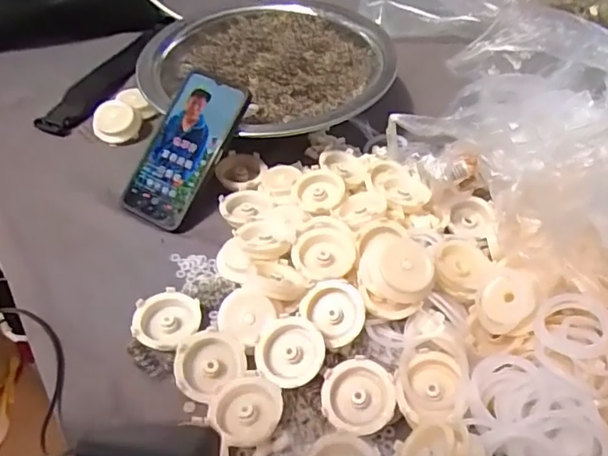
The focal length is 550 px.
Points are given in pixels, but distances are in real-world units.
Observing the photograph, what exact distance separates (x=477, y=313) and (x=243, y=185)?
0.878 ft

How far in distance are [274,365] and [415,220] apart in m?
0.21

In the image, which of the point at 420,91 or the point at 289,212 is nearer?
the point at 289,212

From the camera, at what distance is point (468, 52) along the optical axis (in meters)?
0.64

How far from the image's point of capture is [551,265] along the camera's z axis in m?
0.44

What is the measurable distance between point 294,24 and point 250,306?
1.395 ft

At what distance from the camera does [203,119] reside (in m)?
0.55

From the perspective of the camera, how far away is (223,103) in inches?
21.67

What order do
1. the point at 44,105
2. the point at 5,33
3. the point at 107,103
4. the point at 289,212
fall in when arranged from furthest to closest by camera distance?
the point at 5,33
the point at 44,105
the point at 107,103
the point at 289,212

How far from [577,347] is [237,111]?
366mm

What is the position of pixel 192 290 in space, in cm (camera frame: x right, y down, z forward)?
(-10.0, 5.6, 49.6)

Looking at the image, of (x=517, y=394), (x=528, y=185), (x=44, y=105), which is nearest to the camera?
(x=517, y=394)

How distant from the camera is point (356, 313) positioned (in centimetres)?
44.4

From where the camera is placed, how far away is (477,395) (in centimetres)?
38.5

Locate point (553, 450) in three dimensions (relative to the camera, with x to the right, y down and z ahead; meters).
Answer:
(0.169, 0.150, 0.365)

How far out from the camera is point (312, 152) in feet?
2.09

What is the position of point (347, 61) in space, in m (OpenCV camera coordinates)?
(0.055, -0.211, 0.689)

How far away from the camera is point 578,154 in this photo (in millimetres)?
471

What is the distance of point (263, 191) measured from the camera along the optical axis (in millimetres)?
572

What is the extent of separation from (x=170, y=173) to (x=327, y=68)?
0.24 m

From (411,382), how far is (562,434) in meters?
0.11

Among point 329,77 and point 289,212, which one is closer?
point 289,212

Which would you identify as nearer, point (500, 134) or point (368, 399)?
point (368, 399)
